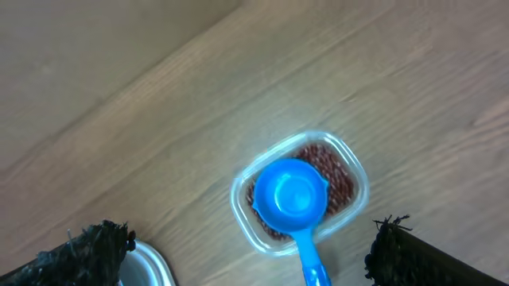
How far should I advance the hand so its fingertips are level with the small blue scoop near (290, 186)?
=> 20.5 cm
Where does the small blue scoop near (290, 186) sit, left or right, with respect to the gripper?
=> right
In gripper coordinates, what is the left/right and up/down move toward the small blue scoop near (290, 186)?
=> right by 4.7 cm, down by 11.7 cm
